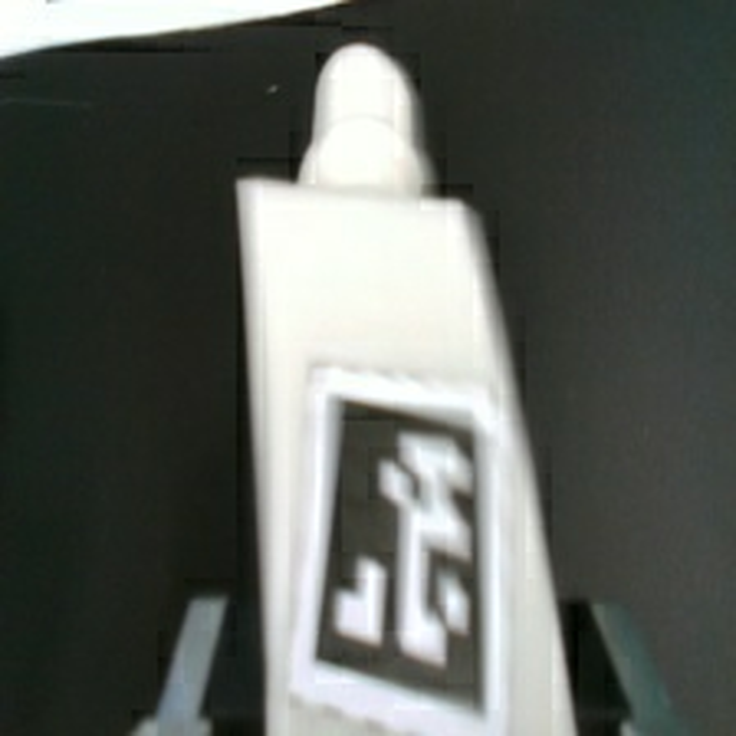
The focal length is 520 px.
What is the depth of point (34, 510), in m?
0.10
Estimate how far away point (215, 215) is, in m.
0.12
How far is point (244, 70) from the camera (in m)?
0.14
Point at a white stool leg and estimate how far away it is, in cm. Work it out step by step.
Location: (379, 363)
Edges: (250, 401), (513, 388)
Size in the image = sqrt((513 - 250)^2 + (401 - 388)^2) = 263 px
Real size: about 3.6 cm
Distance from the camera = focal length * real size / size in the image = 520 * 3.6 / 263 = 7.1 cm
